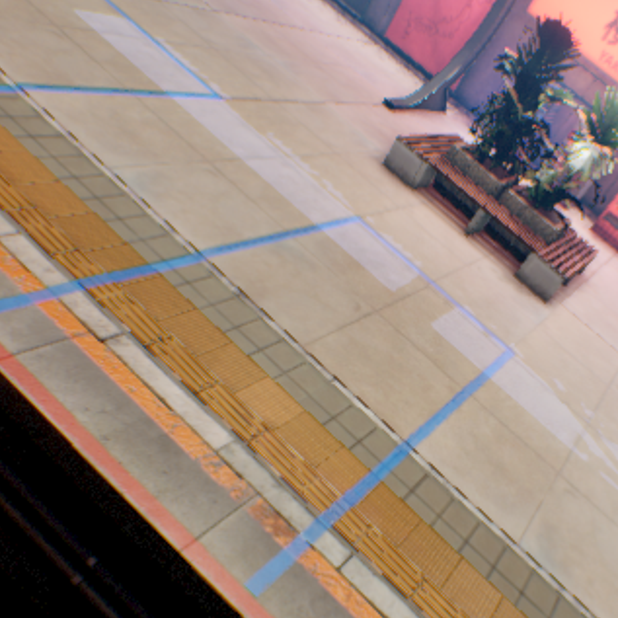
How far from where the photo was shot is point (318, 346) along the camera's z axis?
6817 mm

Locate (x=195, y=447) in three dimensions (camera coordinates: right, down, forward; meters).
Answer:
(-0.87, 1.14, 5.19)

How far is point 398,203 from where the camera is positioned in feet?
35.4

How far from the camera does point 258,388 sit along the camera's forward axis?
5972 mm

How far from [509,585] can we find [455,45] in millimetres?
15546

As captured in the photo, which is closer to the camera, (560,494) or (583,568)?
(583,568)

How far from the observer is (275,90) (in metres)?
12.1

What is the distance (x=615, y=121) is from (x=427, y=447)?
755 centimetres

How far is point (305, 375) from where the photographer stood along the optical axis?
21.0ft

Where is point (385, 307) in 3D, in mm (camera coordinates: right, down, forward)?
(1013, 6, 8022)

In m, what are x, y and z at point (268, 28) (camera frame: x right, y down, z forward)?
(-0.72, -5.98, 14.75)

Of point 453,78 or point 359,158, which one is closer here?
point 359,158

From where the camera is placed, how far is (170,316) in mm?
6255

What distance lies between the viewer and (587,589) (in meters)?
5.57

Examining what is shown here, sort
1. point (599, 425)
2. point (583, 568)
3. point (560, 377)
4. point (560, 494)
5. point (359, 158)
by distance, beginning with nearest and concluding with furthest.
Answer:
point (583, 568)
point (560, 494)
point (599, 425)
point (560, 377)
point (359, 158)

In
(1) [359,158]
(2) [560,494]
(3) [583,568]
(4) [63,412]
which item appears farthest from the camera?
(1) [359,158]

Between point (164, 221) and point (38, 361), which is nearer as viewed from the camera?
point (38, 361)

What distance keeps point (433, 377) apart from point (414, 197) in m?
4.91

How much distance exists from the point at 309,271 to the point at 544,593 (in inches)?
179

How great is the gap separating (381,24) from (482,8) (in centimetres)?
314

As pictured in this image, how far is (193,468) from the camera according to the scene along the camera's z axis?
16.5 ft

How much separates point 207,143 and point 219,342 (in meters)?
3.98

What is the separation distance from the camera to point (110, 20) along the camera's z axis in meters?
11.0
